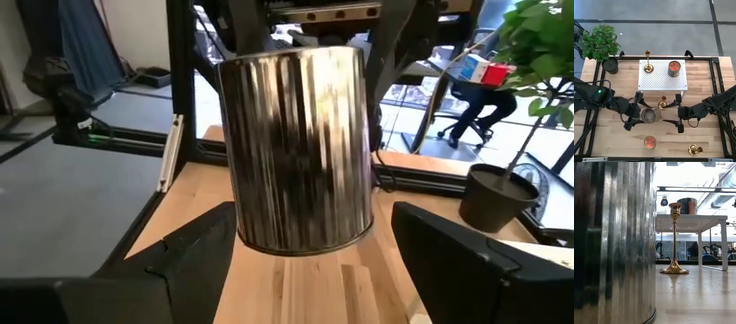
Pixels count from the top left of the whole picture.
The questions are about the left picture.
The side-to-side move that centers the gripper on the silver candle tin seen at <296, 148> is 0.9 centimetres to the left.
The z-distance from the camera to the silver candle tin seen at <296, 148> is 10.9 centimetres.
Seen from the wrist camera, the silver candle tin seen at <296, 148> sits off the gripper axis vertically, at 2.2 centimetres up.
